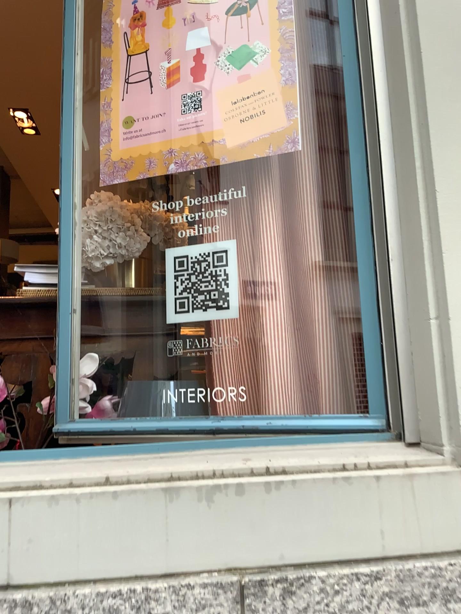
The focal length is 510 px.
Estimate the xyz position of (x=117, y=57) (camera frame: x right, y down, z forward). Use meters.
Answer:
(-0.34, -0.73, 1.55)

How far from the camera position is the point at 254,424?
116 centimetres

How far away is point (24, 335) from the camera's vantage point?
1684 mm

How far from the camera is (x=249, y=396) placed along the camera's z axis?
1.41 meters

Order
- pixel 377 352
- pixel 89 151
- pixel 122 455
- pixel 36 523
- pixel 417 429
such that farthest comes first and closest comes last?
pixel 89 151 → pixel 377 352 → pixel 417 429 → pixel 122 455 → pixel 36 523

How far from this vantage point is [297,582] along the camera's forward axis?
2.73ft

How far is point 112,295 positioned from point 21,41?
2616 mm

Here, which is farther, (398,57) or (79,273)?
(79,273)

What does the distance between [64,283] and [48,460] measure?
0.85 metres

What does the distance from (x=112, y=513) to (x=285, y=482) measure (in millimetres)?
295

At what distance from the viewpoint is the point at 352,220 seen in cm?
120

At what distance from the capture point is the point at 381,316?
3.68 feet

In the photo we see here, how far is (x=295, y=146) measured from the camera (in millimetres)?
1450

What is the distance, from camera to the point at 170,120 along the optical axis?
146 cm

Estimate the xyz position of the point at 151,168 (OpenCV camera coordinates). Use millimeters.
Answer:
(-223, -379, 1465)

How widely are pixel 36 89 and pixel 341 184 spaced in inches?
126

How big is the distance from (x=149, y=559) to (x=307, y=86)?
52.5 inches

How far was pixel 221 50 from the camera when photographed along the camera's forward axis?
144 centimetres

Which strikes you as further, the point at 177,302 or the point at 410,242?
the point at 177,302

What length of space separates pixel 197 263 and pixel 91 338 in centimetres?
54

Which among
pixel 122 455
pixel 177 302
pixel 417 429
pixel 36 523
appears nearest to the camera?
pixel 36 523

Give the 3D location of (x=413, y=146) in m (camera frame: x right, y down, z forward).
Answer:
(0.37, -0.31, 1.05)

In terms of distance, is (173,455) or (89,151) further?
(89,151)
